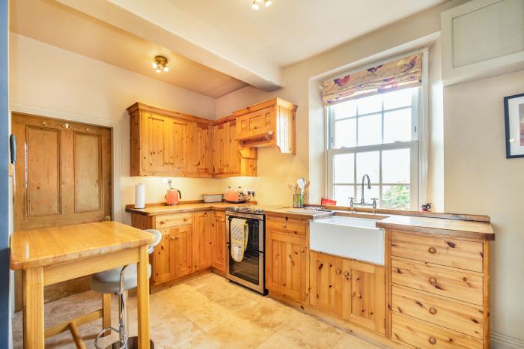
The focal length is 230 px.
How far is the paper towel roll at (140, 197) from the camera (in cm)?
304.1
